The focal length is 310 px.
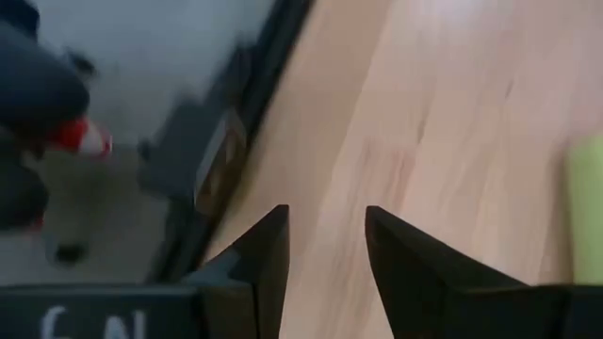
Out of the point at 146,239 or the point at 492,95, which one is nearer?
the point at 146,239

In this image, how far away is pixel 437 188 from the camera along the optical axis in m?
0.185

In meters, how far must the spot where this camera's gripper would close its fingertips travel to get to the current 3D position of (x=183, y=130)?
0.068

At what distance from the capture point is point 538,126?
7.74 inches

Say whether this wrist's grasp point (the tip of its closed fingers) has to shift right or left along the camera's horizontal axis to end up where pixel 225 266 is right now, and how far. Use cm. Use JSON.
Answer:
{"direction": "left", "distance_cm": 2.6}

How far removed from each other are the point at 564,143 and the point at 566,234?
5.8cm

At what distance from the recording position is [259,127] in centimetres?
18.3

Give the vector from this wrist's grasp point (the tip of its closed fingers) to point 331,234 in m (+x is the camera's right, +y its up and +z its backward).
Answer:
(0.007, -0.018, -0.066)

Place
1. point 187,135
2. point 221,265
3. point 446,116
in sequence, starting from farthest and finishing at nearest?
point 446,116, point 187,135, point 221,265

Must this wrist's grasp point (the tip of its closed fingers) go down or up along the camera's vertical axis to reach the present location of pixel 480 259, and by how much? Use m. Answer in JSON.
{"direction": "down", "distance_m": 0.034}

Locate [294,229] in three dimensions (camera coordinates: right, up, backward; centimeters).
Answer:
(-0.4, -3.3, -17.4)

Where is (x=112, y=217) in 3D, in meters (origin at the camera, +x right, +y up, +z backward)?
(-0.103, -0.025, -0.166)

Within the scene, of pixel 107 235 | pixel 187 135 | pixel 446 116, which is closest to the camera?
pixel 187 135

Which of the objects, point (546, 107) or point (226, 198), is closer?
point (226, 198)

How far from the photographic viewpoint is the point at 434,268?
0.065 m

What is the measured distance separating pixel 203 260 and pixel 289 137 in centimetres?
8.5

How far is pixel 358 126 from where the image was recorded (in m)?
0.187

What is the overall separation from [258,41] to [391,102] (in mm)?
91

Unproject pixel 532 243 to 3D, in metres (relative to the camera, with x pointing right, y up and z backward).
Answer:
(0.140, -0.044, -0.183)

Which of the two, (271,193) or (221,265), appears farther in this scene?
(271,193)

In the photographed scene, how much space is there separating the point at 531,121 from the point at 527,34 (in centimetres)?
6.2

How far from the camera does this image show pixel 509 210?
0.609 ft

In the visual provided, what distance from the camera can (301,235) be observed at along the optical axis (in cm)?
17.4

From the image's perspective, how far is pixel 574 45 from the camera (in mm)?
209

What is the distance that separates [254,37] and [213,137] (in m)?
0.094

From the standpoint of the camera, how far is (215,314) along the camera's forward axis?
0.132 feet
